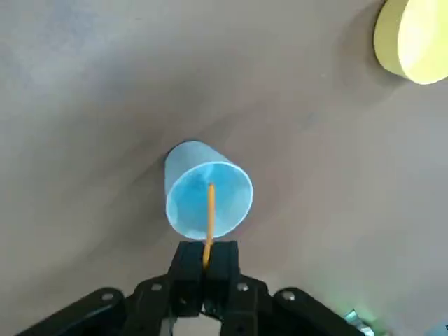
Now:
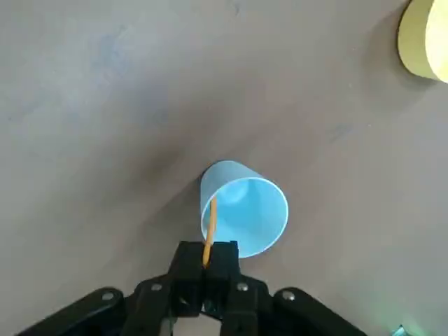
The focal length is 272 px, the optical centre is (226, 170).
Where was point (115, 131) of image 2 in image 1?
[75, 102]
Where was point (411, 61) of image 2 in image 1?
[385, 58]
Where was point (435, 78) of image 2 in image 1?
[406, 77]
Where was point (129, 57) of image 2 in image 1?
[93, 23]
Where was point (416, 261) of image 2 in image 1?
[373, 251]
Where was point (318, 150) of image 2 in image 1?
[289, 138]
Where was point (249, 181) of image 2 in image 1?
[216, 165]
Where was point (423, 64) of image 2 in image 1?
[395, 62]
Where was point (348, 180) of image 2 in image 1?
[316, 170]
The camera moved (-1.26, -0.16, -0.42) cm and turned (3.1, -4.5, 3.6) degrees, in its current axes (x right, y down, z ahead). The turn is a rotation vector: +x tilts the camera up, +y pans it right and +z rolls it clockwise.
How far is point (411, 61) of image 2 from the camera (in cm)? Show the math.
Same point in image 1: (385, 58)
Lens distortion: small
Without the rotation = (385, 58) rotated by (-3.1, 4.5, -3.6) degrees = (404, 59)
Parallax in x = 404 - 411 = -7 px, too small to triangulate
Depth by eye ≈ 30.6 cm
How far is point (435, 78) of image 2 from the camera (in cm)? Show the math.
Same point in image 1: (406, 77)
Lens distortion: small
Without the rotation = (406, 77) rotated by (-3.1, 4.5, -3.6) degrees = (429, 76)
Parallax in x = 429 - 435 = -6 px, too small to triangulate
Depth by eye ≈ 29.7 cm
